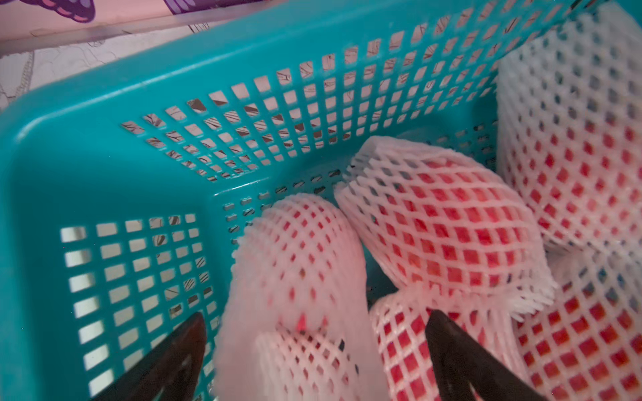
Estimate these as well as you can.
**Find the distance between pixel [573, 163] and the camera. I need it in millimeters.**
113 mm

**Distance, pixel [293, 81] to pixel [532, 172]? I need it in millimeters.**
141 mm

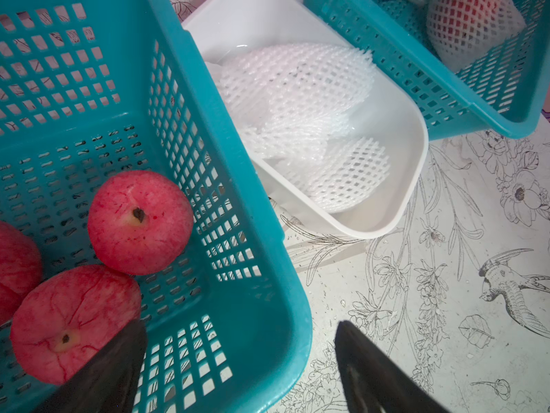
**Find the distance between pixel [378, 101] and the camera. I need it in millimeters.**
263 mm

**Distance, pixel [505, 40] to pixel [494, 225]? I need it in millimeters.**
221 mm

